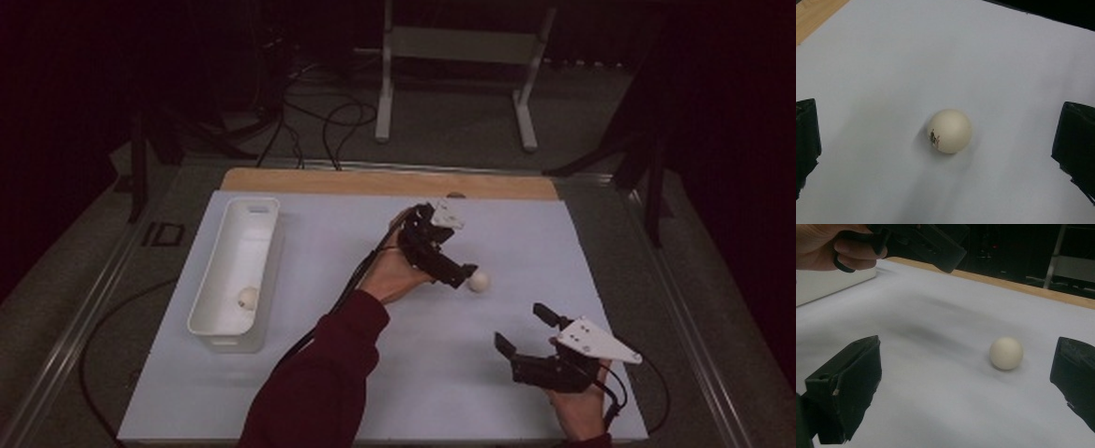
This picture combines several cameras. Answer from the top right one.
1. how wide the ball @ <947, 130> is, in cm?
4.0 centimetres.
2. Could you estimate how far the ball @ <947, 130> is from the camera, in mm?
203 millimetres.
